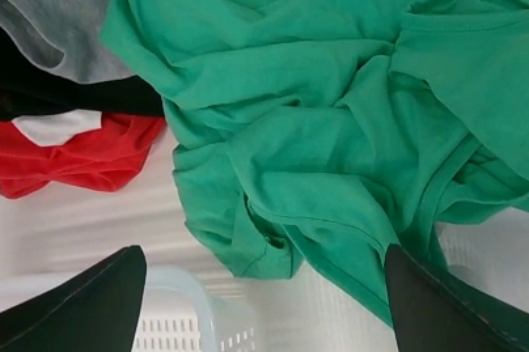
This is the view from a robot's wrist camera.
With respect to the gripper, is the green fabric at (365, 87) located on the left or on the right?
Right

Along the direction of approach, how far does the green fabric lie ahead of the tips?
About 0.17 meters

